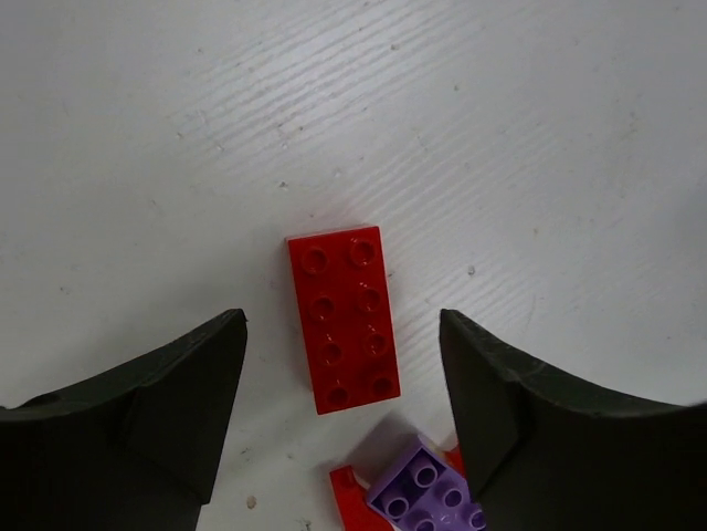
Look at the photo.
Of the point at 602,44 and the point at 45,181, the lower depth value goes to the point at 45,181.
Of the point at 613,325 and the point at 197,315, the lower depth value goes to the point at 197,315.
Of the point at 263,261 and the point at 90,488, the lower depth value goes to the point at 90,488.
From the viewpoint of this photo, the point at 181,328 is 15.8 cm away.
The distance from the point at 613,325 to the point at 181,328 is 18.5 cm.
